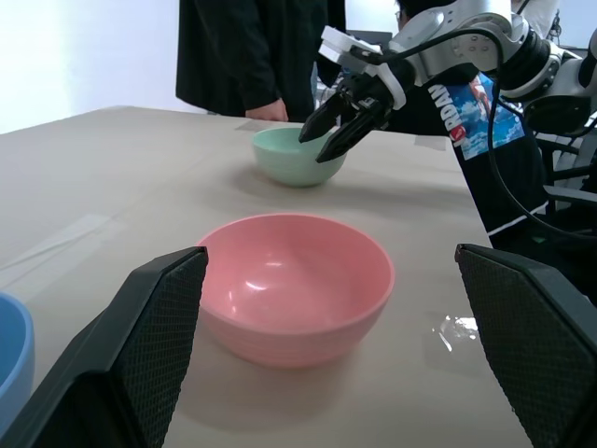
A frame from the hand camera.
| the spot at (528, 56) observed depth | 38 centimetres |
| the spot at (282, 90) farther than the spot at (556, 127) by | 50 centimetres |
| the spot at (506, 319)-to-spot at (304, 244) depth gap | 23 centimetres |
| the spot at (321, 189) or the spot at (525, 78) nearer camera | the spot at (525, 78) |
